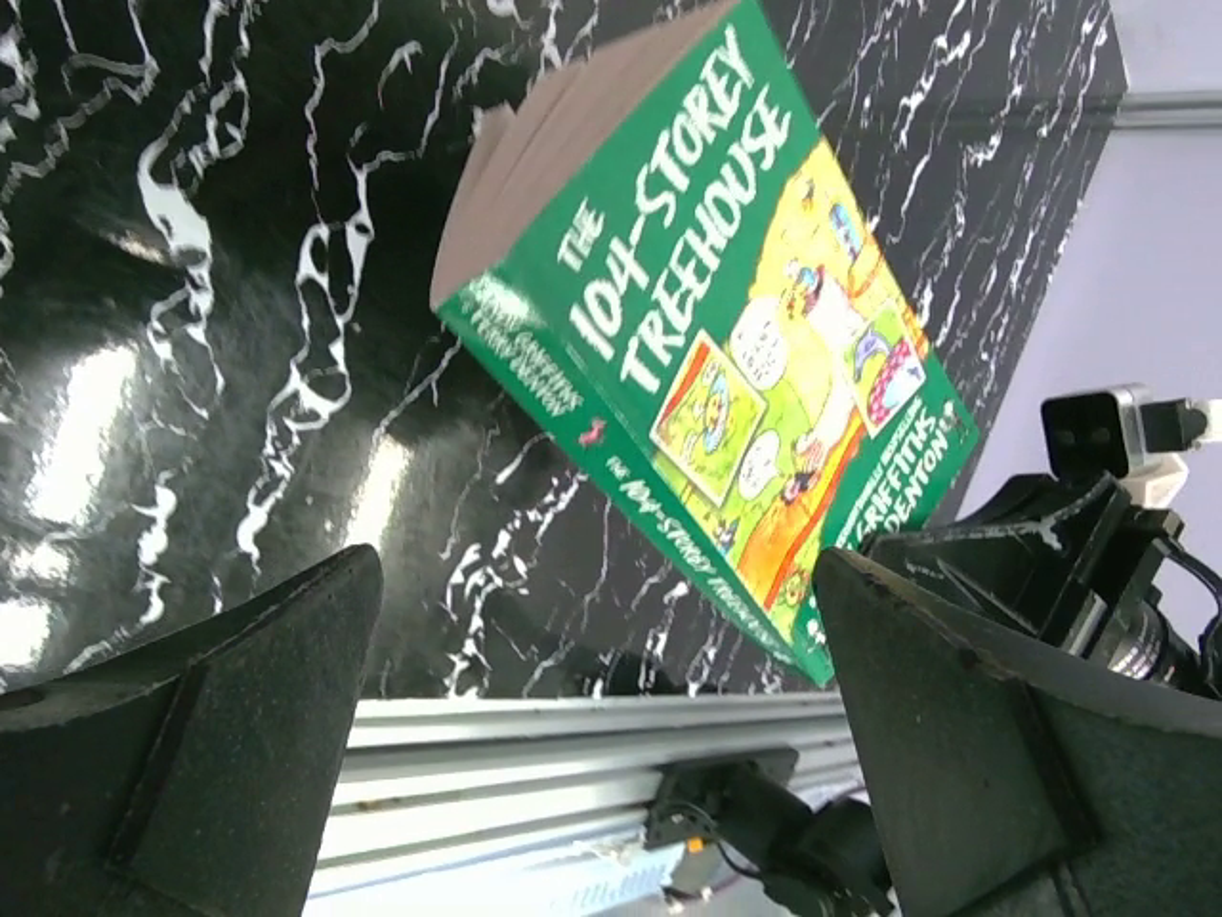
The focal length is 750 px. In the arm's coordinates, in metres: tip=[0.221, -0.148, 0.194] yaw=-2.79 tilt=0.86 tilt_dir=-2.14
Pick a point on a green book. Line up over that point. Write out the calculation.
Green book: pixel (663, 268)
Going straight down, the gripper lands at: (265, 373)
Error right in the picture ≈ 0.064 m
Error up in the picture ≈ 0.047 m
Picture right, in the arm's axes = (cos(yaw), sin(yaw)) = (cos(-2.79), sin(-2.79)) = (-0.939, -0.344)
Picture up, in the arm's axes = (-sin(yaw), cos(yaw)) = (0.344, -0.939)
Move = error right × picture right + error up × picture up = 0.064 × (-0.939, -0.344) + 0.047 × (0.344, -0.939) = (-0.044, -0.066) m
Target = tip + move = (0.221, -0.148) + (-0.044, -0.066) = (0.177, -0.214) m
Length of the move = √((-0.044)² + (-0.066)²) = 0.079 m
Lined up already (within 0.02 m)? 0.079 ≥ 0.02, so no
